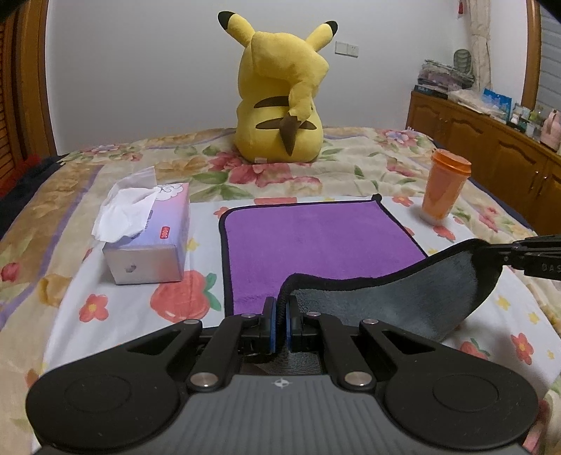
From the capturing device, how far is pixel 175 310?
0.255 metres

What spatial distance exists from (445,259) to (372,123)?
5.954 feet

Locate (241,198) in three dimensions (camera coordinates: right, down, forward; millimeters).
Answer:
(-80, -84, 497)

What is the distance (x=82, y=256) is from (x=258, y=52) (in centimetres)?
54.7

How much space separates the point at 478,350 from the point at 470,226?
14.61 inches

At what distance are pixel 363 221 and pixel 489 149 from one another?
4.292 ft

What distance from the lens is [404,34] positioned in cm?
126.8

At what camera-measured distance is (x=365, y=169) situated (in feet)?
2.171

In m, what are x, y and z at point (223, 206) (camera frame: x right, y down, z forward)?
(-0.100, -0.060, 0.429)

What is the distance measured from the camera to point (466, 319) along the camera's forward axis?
26.3 cm

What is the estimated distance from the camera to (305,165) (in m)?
0.628

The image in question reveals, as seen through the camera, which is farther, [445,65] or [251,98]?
[445,65]

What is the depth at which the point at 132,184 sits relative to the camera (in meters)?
0.308

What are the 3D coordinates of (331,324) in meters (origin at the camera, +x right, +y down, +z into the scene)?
(0.019, 0.032, 0.096)

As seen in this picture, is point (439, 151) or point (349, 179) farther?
point (349, 179)

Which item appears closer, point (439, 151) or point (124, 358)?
point (124, 358)

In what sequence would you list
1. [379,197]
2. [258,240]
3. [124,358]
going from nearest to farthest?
1. [124,358]
2. [258,240]
3. [379,197]

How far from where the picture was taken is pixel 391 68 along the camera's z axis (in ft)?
4.736

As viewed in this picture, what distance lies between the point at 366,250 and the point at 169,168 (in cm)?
52.9

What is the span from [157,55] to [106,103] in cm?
43.3

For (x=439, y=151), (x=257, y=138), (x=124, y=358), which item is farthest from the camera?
(x=257, y=138)

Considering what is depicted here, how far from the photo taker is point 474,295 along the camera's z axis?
8.65 inches

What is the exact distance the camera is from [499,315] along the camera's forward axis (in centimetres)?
26.4
